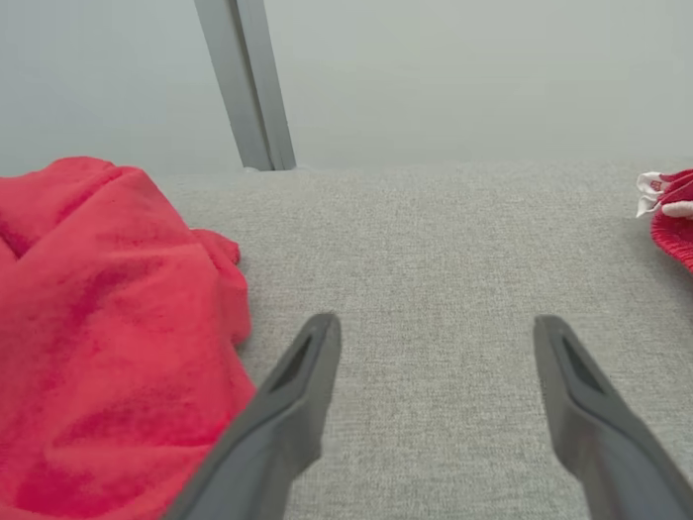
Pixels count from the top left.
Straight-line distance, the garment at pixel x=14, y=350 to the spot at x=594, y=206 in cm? around 30 centimeters
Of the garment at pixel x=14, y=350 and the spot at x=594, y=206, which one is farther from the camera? the spot at x=594, y=206
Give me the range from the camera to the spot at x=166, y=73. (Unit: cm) around 66 centimeters
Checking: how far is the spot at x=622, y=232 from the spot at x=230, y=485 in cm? around 28 centimeters
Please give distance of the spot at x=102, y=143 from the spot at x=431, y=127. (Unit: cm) around 45 centimeters
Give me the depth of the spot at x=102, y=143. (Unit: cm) around 72 centimeters
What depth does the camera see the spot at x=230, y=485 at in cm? around 7 centimeters
